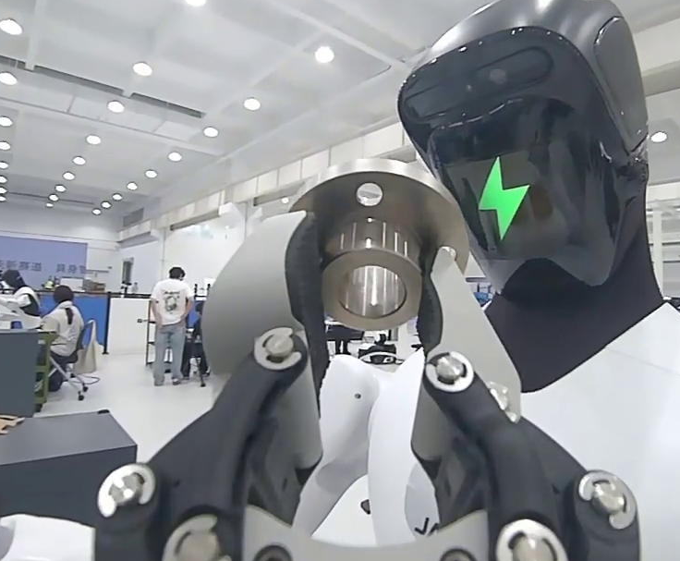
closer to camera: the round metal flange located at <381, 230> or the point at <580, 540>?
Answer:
point at <580, 540>
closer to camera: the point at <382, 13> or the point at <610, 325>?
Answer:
point at <610, 325>
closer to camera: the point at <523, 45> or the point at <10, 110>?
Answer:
point at <523, 45>
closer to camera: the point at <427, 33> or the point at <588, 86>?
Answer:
point at <588, 86>
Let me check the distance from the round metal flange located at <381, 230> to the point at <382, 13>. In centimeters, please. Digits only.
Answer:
520.0
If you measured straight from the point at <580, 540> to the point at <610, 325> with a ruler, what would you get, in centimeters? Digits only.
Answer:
30.1
